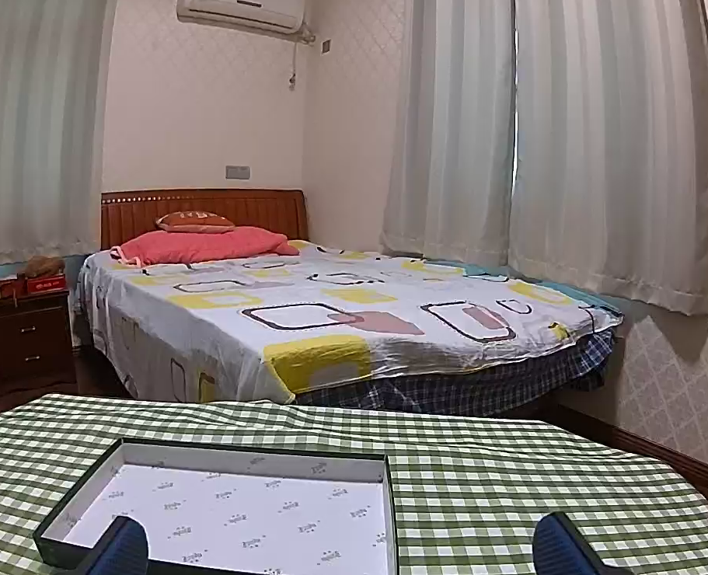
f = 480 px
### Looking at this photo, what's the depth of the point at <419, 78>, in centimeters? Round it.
about 232 cm

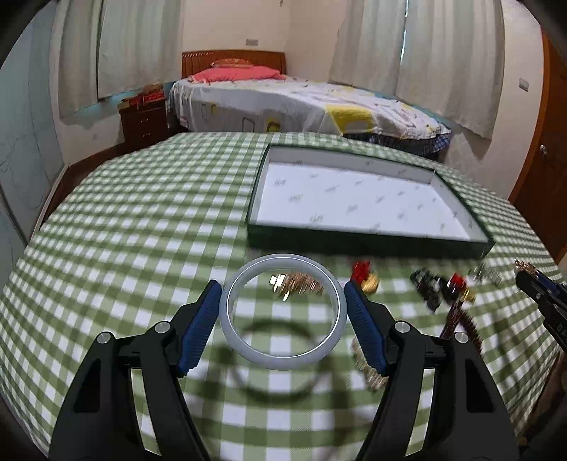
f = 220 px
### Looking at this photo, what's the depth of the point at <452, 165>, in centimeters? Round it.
about 136 cm

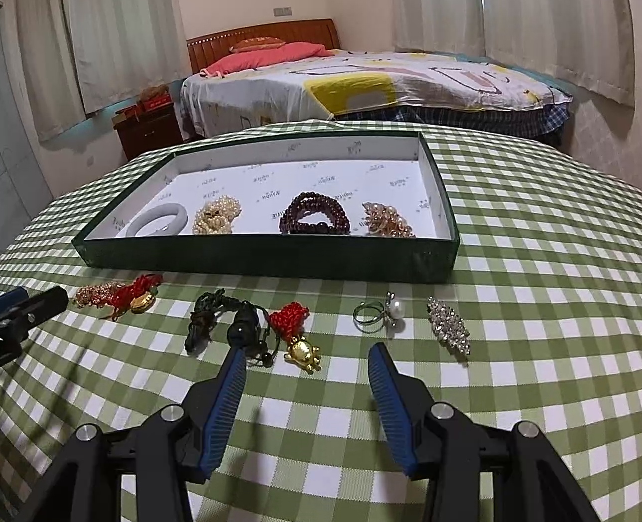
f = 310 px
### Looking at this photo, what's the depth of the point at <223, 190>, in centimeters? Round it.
about 33 cm

